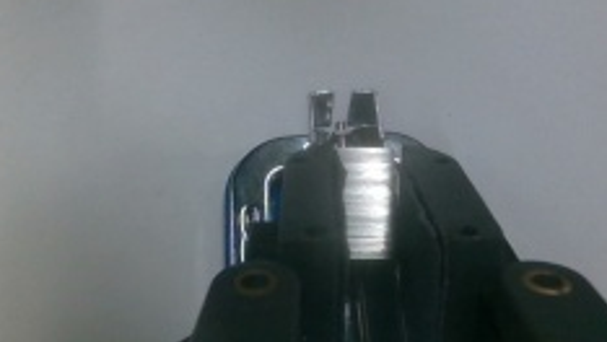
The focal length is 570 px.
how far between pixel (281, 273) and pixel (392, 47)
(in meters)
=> About 0.120 m
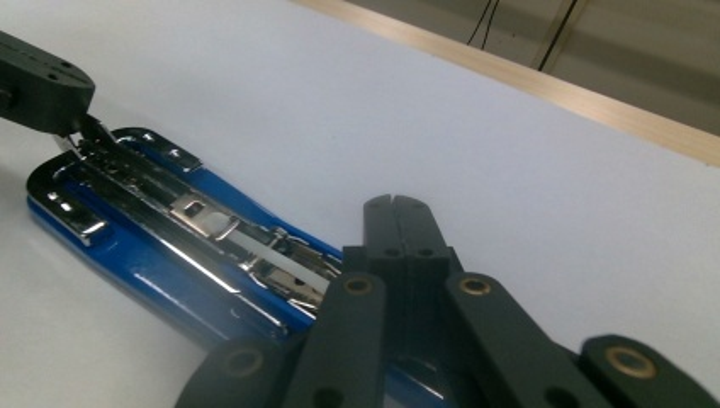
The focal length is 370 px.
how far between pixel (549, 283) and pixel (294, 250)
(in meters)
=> About 0.112 m
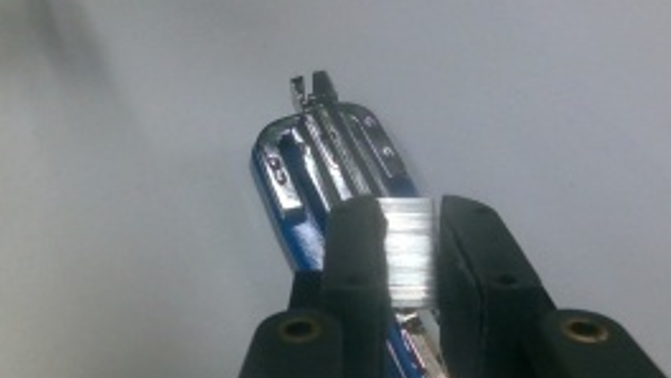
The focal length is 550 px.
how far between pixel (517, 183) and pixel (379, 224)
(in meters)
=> About 0.154 m
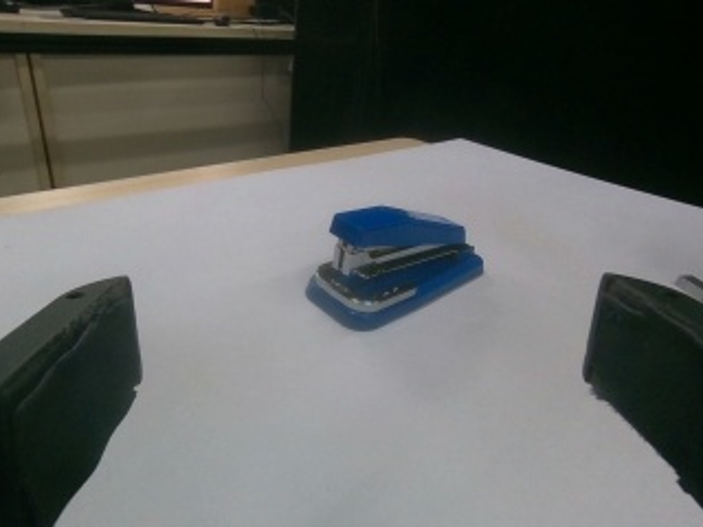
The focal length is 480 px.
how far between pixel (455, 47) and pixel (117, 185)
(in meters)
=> About 0.841 m
